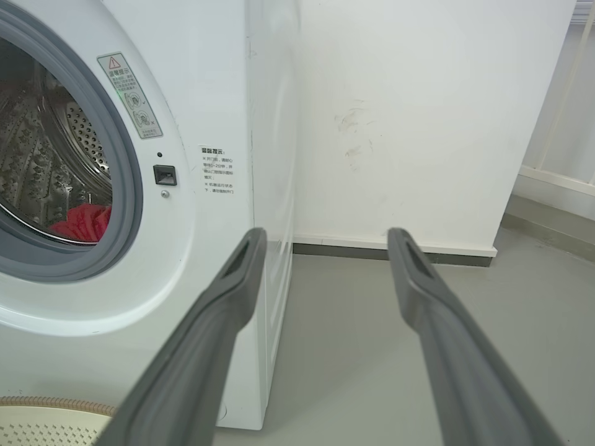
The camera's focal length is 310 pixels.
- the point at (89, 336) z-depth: 45.8 cm
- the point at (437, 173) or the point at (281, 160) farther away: the point at (437, 173)
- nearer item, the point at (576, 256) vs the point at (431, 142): the point at (431, 142)
